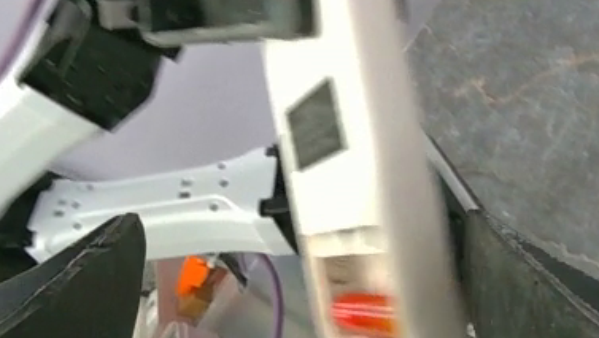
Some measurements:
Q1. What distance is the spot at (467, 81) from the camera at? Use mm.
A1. around 588 mm

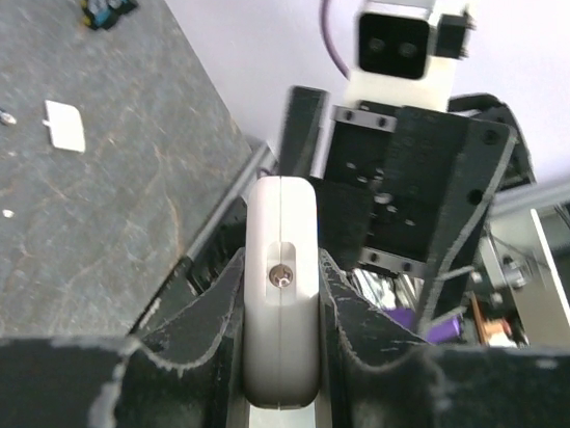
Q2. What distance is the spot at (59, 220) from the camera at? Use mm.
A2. around 399 mm

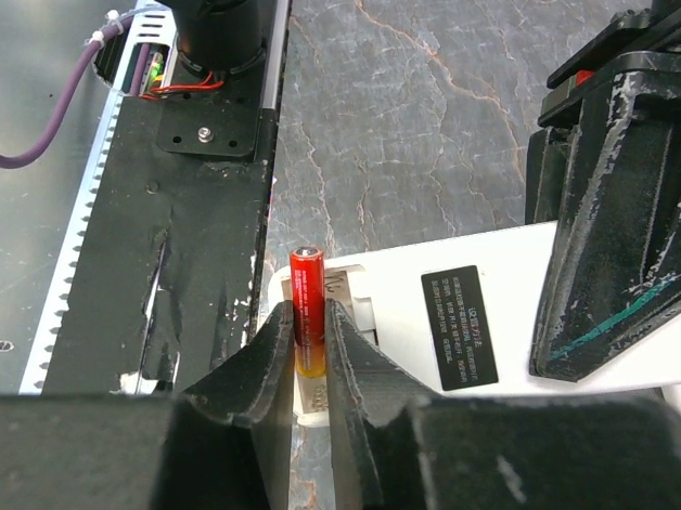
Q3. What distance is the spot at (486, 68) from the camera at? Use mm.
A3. around 393 mm

